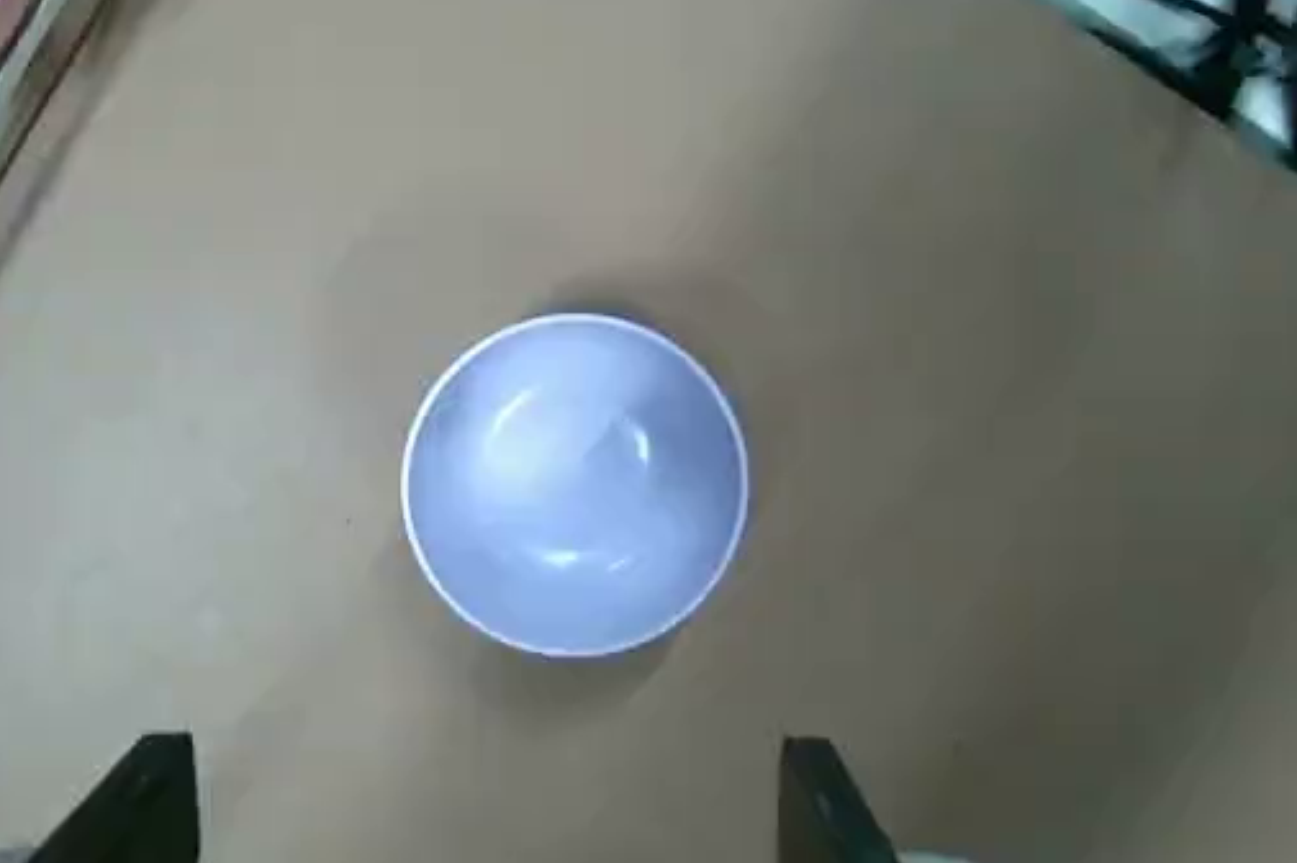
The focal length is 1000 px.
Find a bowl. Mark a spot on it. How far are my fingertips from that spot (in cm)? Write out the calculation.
Where the fingertips would meet: at (493, 753), depth ~ 15.6 cm
Bowl: at (574, 481), depth ~ 44.2 cm
Ahead = object depth - fingertip depth = 44.2 - 15.6 = 28.6 cm
Right of the fingertips ~ 2.0 cm
Down from the fingertips ~ -2.8 cm
Distance = sqrt(ahead**2 + right**2 + down**2) = sqrt(28.6**2 + 2.0**2 + (-2.8)**2) = 28.8 cm
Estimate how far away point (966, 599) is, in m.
0.456
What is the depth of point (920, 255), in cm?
43.8
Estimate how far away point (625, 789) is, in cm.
46.0
